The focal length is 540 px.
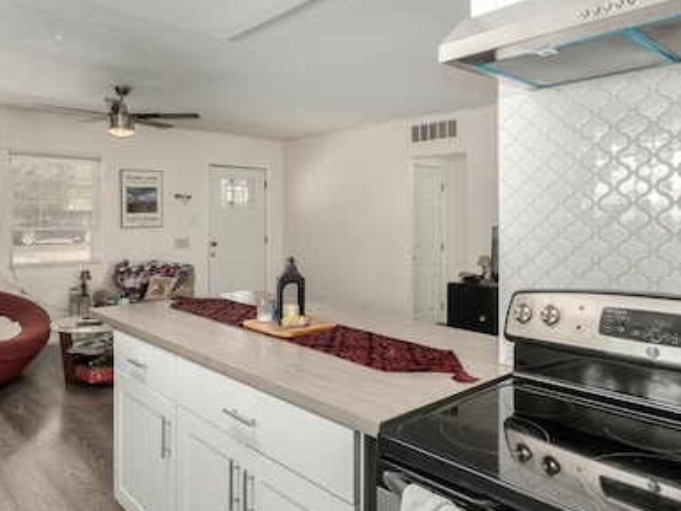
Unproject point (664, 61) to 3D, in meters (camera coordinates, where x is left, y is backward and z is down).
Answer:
(-0.77, -1.26, -0.46)

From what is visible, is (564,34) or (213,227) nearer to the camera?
(564,34)

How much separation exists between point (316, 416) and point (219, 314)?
1.09 metres

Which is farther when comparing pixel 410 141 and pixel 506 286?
pixel 410 141

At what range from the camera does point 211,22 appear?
116 inches

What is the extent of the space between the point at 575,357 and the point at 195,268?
603cm

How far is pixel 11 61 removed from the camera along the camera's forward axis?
12.0 feet

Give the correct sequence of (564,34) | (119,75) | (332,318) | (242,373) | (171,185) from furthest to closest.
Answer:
(171,185)
(119,75)
(332,318)
(242,373)
(564,34)

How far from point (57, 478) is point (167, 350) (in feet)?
4.54

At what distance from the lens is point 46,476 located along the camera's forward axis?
275 centimetres

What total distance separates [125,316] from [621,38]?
201 cm

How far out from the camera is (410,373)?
4.84ft

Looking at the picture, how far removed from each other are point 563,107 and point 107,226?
553cm

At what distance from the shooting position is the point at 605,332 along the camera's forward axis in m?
1.23

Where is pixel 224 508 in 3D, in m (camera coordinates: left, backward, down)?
(0.35, -1.66, 0.74)

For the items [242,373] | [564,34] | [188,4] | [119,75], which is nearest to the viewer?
[564,34]

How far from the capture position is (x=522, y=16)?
1.12 m

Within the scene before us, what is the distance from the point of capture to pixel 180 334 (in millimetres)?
1930

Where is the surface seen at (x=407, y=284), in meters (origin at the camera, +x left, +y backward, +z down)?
(-0.76, -6.23, 0.32)

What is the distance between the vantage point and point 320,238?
726 centimetres

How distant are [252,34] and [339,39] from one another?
0.54 m

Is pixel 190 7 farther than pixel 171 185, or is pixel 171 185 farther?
pixel 171 185

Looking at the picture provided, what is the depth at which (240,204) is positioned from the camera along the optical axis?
289 inches
